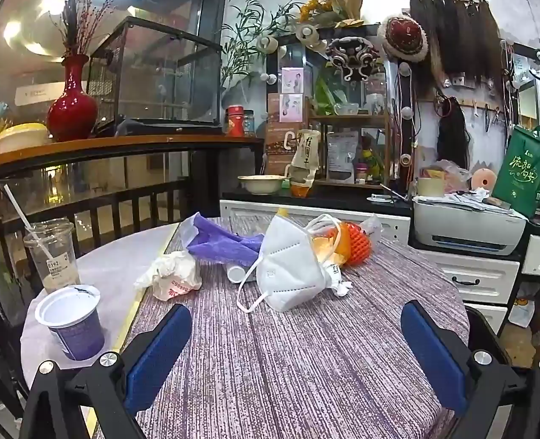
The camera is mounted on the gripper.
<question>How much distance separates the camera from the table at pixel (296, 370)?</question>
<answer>219 millimeters</answer>
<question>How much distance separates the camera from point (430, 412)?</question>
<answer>140 millimeters</answer>
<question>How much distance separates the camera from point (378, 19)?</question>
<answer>922 millimeters</answer>
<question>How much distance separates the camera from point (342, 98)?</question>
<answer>1111 millimeters</answer>
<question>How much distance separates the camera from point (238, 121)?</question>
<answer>1212 millimeters</answer>
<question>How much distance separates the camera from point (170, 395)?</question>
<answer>183 millimeters</answer>
